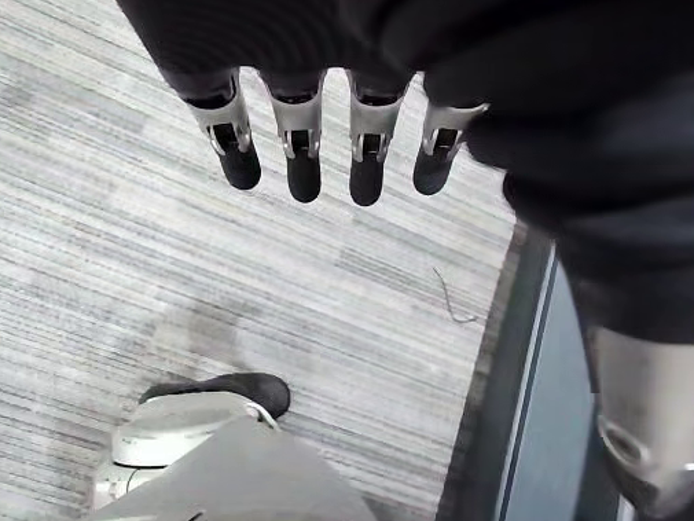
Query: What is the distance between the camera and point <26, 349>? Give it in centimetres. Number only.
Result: 50.2
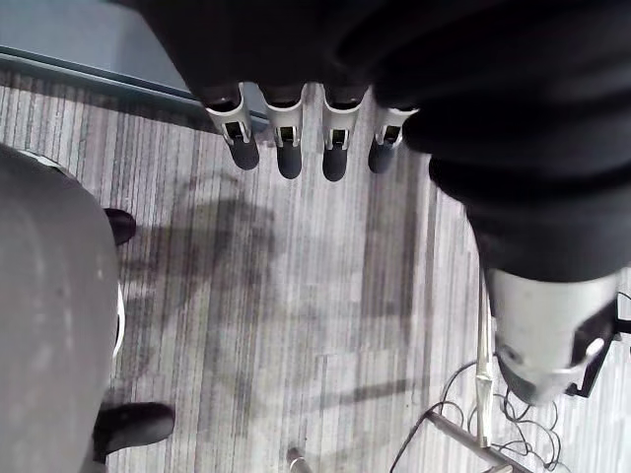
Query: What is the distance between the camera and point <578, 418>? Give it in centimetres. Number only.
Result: 105.9
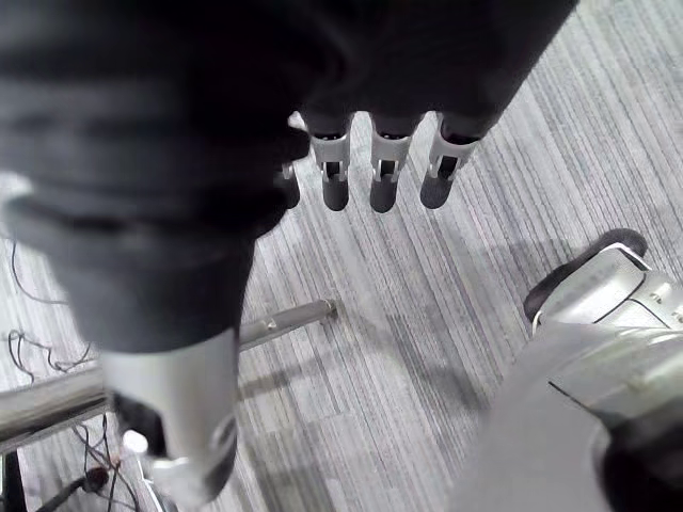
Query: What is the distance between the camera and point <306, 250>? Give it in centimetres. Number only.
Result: 62.8
